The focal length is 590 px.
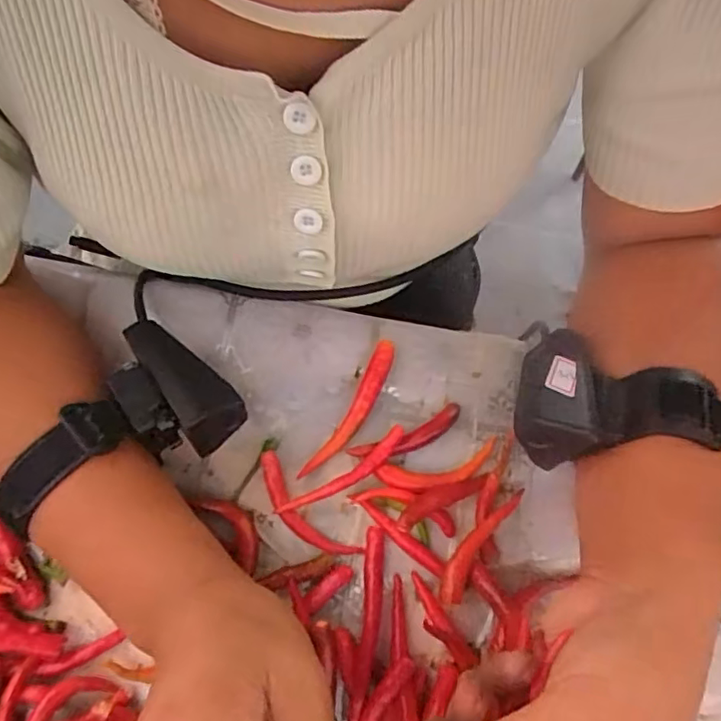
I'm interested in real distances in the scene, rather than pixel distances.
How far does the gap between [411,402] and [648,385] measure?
0.122 meters

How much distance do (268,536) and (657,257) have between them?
26.0 centimetres

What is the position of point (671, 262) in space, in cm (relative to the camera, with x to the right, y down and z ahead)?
(16.9, -5.3, 31.8)

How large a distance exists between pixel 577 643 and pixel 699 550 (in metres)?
0.065

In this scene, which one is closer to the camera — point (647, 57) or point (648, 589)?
point (648, 589)

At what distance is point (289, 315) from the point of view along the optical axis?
0.345 m

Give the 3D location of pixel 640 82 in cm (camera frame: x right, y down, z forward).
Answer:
(11.9, -11.9, 25.0)

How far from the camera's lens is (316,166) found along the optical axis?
0.238 m

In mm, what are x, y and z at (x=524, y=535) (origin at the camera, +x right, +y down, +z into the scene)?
(86, 92, 309)

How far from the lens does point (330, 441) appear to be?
321 mm

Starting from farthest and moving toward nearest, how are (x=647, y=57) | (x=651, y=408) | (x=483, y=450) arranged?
1. (x=483, y=450)
2. (x=651, y=408)
3. (x=647, y=57)

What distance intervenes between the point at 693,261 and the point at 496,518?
0.173m

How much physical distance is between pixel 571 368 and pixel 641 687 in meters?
0.133

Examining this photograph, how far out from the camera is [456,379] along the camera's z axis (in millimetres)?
340

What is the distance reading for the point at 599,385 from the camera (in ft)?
0.922

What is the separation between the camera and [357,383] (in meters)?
0.333

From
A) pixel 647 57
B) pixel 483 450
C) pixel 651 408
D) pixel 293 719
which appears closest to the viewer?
pixel 293 719

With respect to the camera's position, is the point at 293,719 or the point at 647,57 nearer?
the point at 293,719

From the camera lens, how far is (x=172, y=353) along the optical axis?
0.282 meters

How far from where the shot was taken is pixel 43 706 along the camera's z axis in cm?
26.4

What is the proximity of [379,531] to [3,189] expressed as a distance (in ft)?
0.774

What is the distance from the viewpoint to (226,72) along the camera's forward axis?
0.675 ft

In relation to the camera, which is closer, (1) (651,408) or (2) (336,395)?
(1) (651,408)
